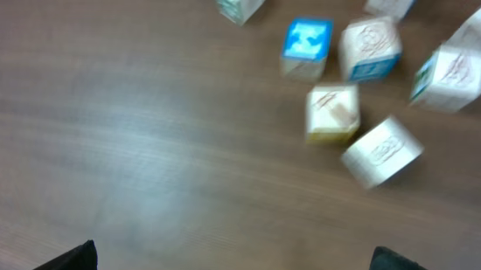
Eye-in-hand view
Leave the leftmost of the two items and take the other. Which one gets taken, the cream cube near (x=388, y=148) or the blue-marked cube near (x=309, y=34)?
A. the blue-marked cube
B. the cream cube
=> B
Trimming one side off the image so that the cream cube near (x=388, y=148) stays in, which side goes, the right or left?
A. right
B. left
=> B
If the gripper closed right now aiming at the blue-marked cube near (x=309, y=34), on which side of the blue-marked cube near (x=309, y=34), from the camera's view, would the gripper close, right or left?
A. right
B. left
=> B
